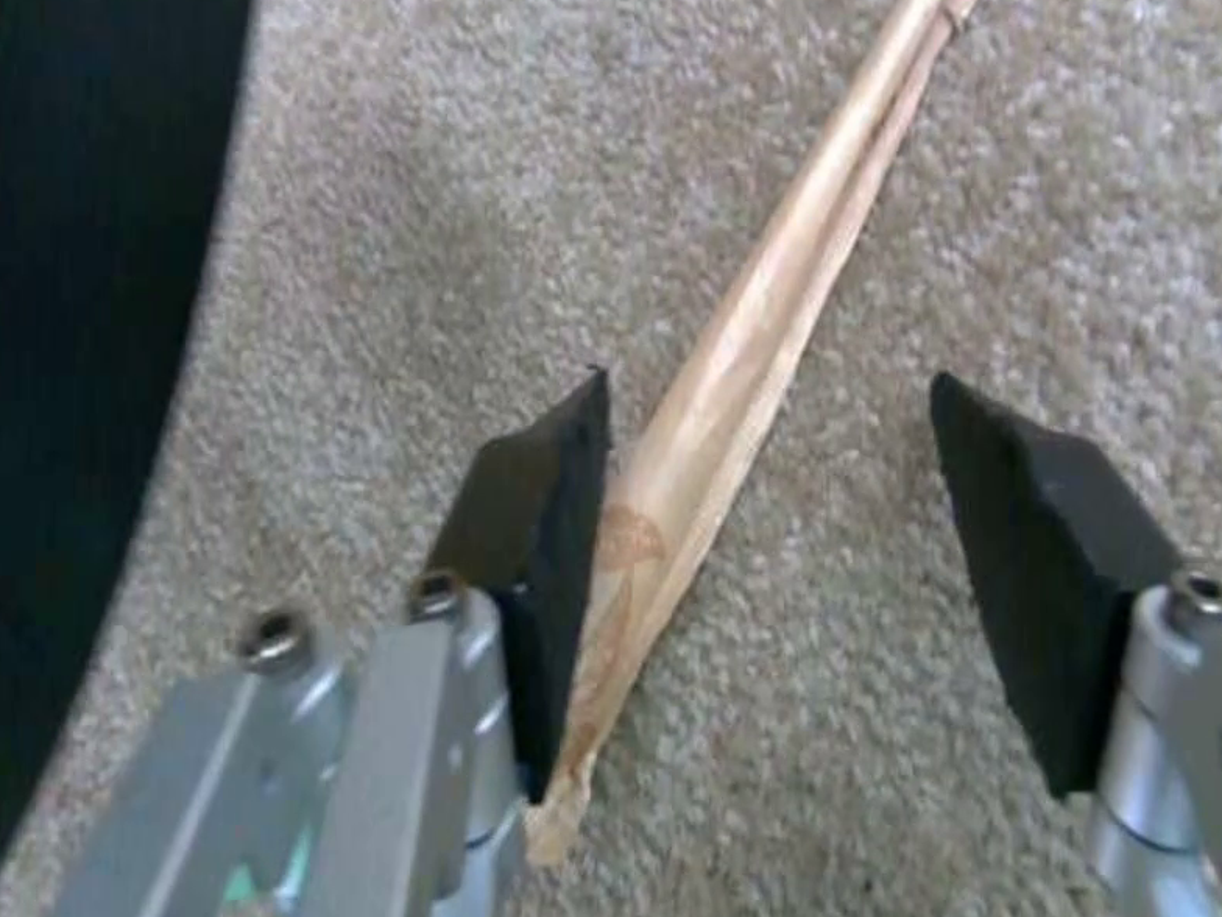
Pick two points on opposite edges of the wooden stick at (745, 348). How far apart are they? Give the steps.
Physical size ≈ 1.9 cm
Edges: (706, 329), (794, 372)
Size in the image = √((794 - 706)² + (372 - 329)²) = 98 px
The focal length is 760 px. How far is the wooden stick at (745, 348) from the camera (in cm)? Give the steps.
Depth = focal length · physical size / size in the image = 760 · 1.9 / 98 = 14.7 cm
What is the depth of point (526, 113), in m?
0.206
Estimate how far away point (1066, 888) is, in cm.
11.5
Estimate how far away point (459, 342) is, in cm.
18.9
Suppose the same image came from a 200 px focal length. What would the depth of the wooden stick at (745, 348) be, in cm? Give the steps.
Depth = focal length · physical size / size in the image = 200 · 1.9 / 98 = 3.9 cm
